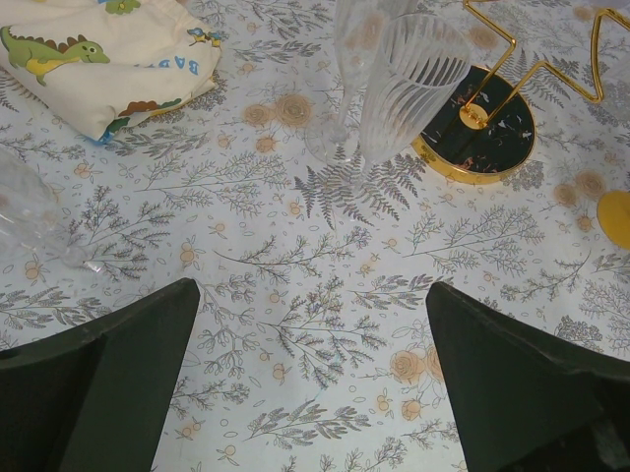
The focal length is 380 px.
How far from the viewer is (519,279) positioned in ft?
1.33

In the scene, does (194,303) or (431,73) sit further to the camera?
(431,73)

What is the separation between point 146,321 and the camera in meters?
0.11

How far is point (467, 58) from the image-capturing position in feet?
0.73

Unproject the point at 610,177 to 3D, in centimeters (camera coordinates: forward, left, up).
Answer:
(46.2, -35.9, 7.8)

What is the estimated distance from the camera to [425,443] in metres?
0.34

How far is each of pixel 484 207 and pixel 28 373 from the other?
1.434 feet

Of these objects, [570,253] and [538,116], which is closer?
[570,253]

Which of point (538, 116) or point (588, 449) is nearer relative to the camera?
point (588, 449)

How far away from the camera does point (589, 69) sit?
51.6 cm

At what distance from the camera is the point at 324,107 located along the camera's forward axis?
1.454ft

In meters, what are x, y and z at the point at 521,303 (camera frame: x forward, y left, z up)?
(0.396, -0.212, -0.065)

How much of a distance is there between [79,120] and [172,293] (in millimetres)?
322

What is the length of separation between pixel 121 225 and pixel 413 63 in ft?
0.98

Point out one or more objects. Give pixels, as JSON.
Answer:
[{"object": "clear ribbed glass", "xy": [409, 79]}]

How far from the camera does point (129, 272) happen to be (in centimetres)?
35.8

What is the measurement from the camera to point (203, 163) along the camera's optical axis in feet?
1.32

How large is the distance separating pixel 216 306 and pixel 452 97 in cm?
35.1
